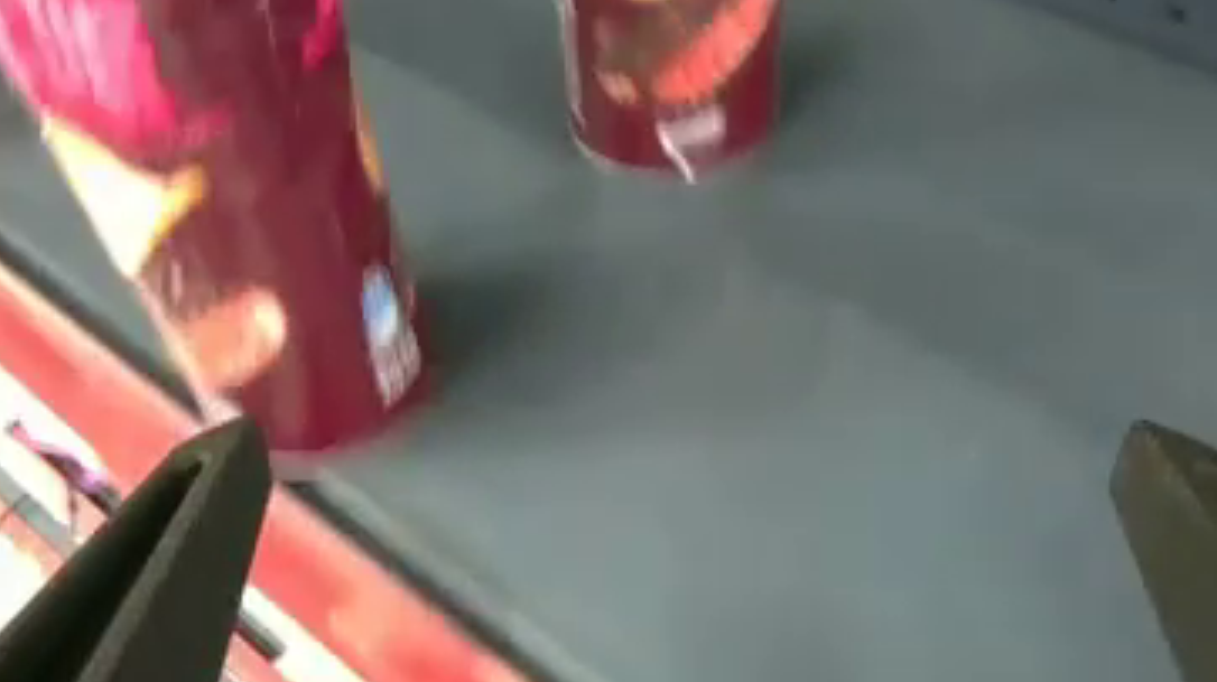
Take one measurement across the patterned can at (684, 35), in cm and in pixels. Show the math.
Actual span ≈ 6.2 cm
Opposite edges: (563, 35), (778, 35)
Span in pixels = 778 − 563 = 215 px
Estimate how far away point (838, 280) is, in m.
0.310
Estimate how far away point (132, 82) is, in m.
0.191
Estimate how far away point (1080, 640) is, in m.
0.244
